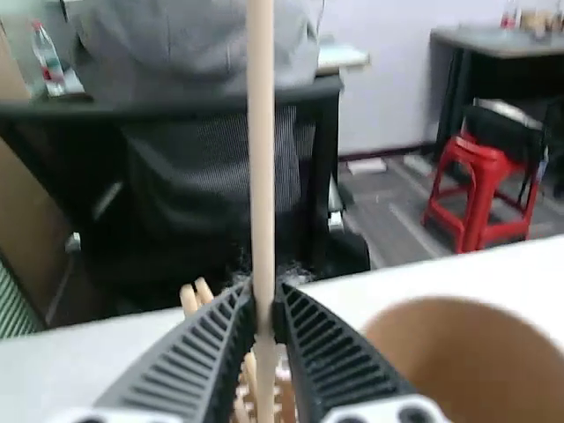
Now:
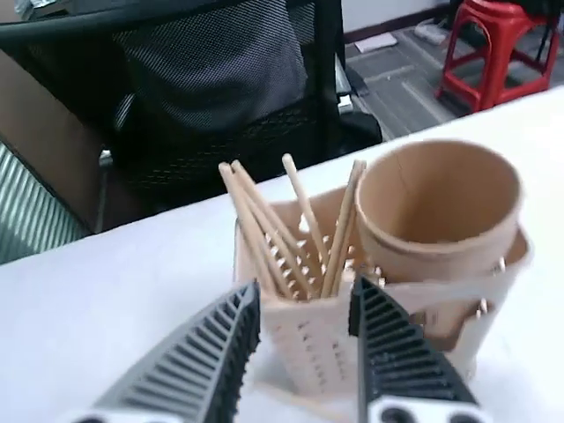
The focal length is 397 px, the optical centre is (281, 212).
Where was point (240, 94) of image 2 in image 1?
[232, 200]
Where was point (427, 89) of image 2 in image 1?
[414, 215]
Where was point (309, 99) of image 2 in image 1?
[300, 213]
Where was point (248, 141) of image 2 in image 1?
[234, 247]
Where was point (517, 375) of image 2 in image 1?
out of view
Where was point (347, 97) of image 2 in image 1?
[338, 214]
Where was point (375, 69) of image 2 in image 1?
[365, 188]
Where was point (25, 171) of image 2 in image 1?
out of view
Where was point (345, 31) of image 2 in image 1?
[340, 151]
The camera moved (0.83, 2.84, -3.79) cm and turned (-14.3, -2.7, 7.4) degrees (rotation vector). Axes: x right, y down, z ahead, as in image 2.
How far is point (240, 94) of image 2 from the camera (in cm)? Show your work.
In image 1: (232, 200)
Lens distortion: small
With the camera's turn undone = (232, 200) rotated by (14.3, 2.7, -7.4) degrees = (242, 104)
Disparity in y = 104 − 94 = 10 px
Pixels from centre = 104 − 212 = -108 px
Depth = (focal length × move down − pixels from centre × move ahead) ÷ disparity = (397 × 2.84 − (-108) × (-3.79)) ÷ 10 = (1127.48 − 409.32) ÷ 10 = 718.16 ÷ 10 = 71.8 cm
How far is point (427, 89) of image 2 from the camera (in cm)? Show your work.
In image 1: (414, 215)
Lens distortion: small
With the camera's turn undone = (414, 215) rotated by (14.3, 2.7, -7.4) degrees = (433, 94)
Disparity in x = 433 − 427 = 6 px, too small to triangulate
Estimated depth ≈ 172.9 cm
